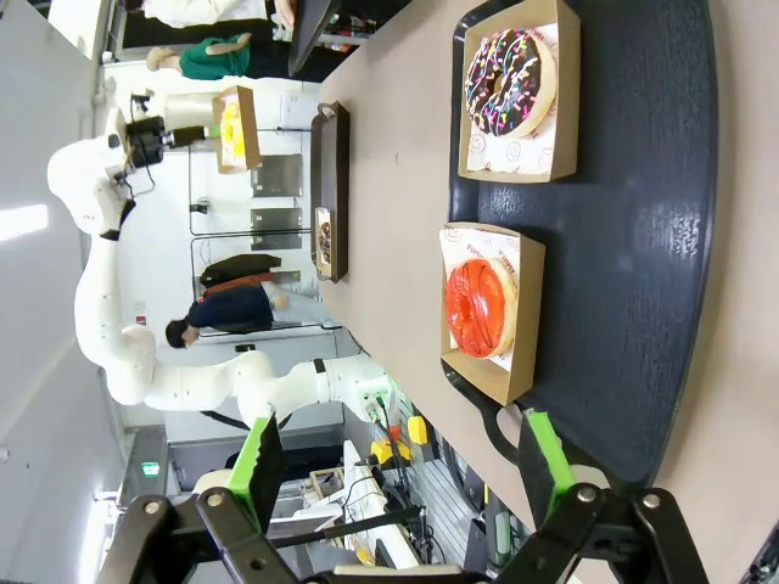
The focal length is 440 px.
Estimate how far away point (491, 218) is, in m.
0.412
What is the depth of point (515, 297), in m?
0.343
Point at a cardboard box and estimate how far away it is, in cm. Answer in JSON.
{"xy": [493, 24], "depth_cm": 32.1}
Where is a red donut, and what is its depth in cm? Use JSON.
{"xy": [480, 286], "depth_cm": 38.2}
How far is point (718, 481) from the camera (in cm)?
20.0
